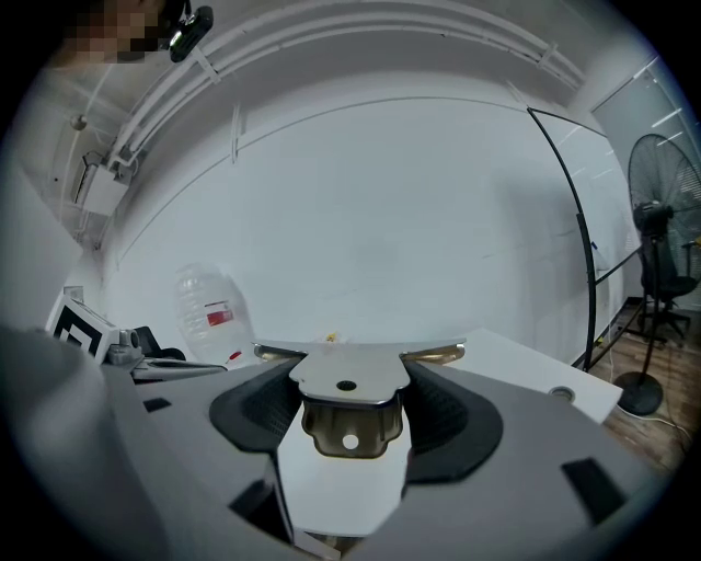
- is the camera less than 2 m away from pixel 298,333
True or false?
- True.
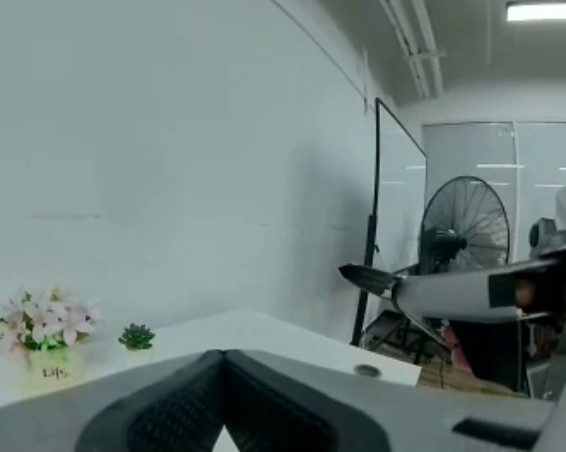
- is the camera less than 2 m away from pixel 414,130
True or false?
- False.
